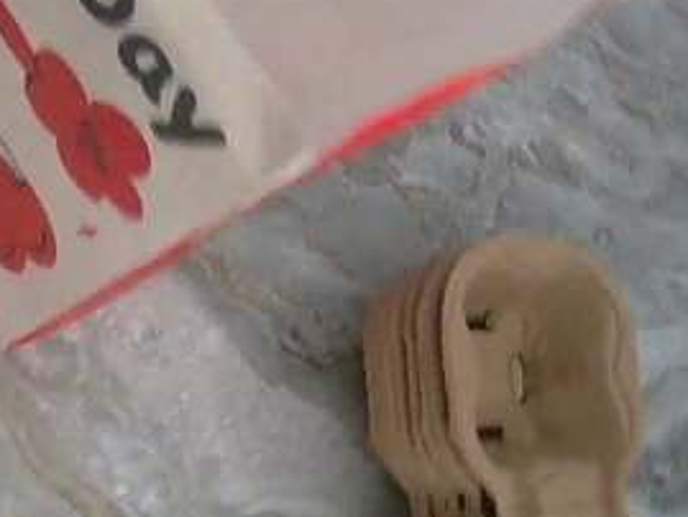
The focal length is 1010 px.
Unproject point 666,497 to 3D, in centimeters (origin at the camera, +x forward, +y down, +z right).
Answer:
(57.4, 13.1, 17.5)

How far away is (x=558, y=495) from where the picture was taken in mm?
410

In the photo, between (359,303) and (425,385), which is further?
(359,303)

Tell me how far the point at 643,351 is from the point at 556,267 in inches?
6.92

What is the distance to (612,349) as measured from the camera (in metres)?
0.447

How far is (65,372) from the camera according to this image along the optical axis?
0.402m

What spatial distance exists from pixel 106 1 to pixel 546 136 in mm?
439

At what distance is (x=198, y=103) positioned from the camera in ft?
0.561

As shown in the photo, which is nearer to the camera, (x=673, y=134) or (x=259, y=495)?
(x=259, y=495)

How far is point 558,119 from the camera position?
0.591m

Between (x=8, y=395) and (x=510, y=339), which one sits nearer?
(x=8, y=395)

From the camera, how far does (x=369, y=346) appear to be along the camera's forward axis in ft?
1.415

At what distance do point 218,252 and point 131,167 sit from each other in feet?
0.829

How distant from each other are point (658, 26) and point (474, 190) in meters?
0.207

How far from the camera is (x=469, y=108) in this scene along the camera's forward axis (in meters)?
0.555

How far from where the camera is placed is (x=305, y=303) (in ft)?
1.548

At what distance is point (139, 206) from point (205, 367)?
9.36 inches

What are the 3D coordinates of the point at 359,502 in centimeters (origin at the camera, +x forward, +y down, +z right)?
(46.6, 11.1, 0.6)

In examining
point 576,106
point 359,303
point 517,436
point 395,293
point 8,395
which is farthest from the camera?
point 576,106

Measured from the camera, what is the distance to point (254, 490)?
43.8 cm

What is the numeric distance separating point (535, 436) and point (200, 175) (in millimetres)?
310

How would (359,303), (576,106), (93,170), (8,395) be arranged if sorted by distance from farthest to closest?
(576,106), (359,303), (8,395), (93,170)

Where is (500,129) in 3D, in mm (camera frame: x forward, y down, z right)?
(565, -72, 85)
